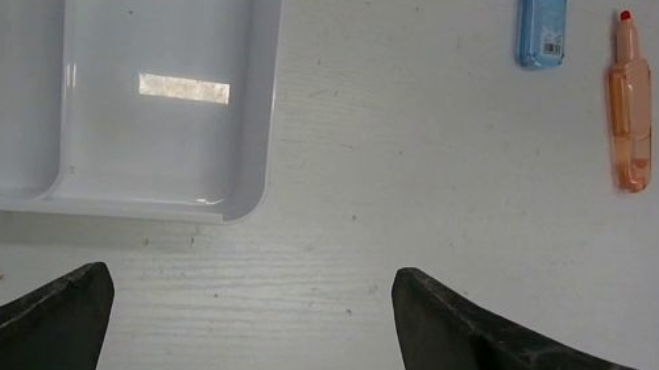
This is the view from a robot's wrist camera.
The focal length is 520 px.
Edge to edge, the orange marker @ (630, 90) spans 1.1 inches.
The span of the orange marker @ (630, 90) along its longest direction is 4.6 inches.
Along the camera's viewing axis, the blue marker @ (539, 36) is 11.7 inches out.
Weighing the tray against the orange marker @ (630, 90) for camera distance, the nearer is the tray.
